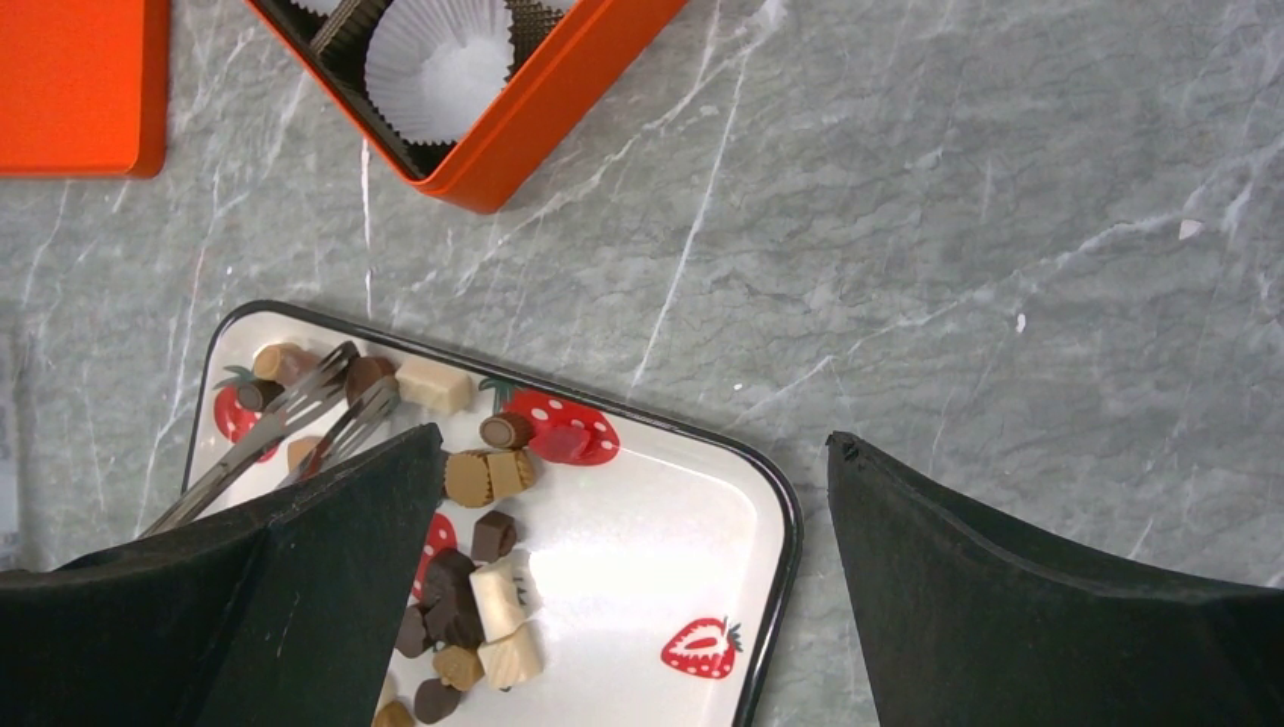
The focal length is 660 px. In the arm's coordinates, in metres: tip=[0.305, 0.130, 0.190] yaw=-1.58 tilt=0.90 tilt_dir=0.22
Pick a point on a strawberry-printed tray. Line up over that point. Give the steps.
Strawberry-printed tray: at (657, 549)
Going straight down, the gripper lands at: (746, 399)
Gap right in the image ≈ -0.044 m
Gap up in the image ≈ -0.075 m
Image right, in the arm's axes = (cos(yaw), sin(yaw)) = (cos(-1.58), sin(-1.58)) = (-0.009, -1.000)
Image up, in the arm's axes = (-sin(yaw), cos(yaw)) = (1.000, -0.009)
Move = gap right × image right + gap up × image up = -0.044 × (-0.009, -1.000) + (-0.075) × (1.000, -0.009) = (-0.075, 0.045) m
Goal = tip + move = (0.305, 0.130) + (-0.075, 0.045) = (0.230, 0.175) m
Distance to move = √((-0.075)² + 0.045²) = 0.087 m
Lined up before moving (within 0.02 m)? 0.087 ≥ 0.02, so no
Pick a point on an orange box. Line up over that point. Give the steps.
Orange box: at (603, 31)
Going straight down, the gripper lands at: (746, 399)
Gap right in the image ≈ -0.059 m
Gap up in the image ≈ 0.168 m
Image right, in the arm's axes = (cos(yaw), sin(yaw)) = (cos(-1.58), sin(-1.58)) = (-0.009, -1.000)
Image up, in the arm's axes = (-sin(yaw), cos(yaw)) = (1.000, -0.009)
Move = gap right × image right + gap up × image up = -0.059 × (-0.009, -1.000) + 0.168 × (1.000, -0.009) = (0.169, 0.057) m
Goal = tip + move = (0.305, 0.130) + (0.169, 0.057) = (0.474, 0.187) m
Distance to move = √(0.169² + 0.057²) = 0.178 m
Lined up before moving (within 0.02 m)? 0.178 ≥ 0.02, so no
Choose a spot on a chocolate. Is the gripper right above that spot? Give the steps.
Chocolate: at (497, 526)
Going straight down, the gripper lands at: (746, 399)
Gap right in the image ≈ -0.125 m
Gap up in the image ≈ -0.066 m
Image right, in the arm's axes = (cos(yaw), sin(yaw)) = (cos(-1.58), sin(-1.58)) = (-0.009, -1.000)
Image up, in the arm's axes = (-sin(yaw), cos(yaw)) = (1.000, -0.009)
Move = gap right × image right + gap up × image up = -0.125 × (-0.009, -1.000) + (-0.066) × (1.000, -0.009) = (-0.065, 0.126) m
Goal = tip + move = (0.305, 0.130) + (-0.065, 0.126) = (0.240, 0.256) m
Distance to move = √((-0.065)² + 0.126²) = 0.142 m
Lined up (within 0.02 m)? 0.142 ≥ 0.02, so no
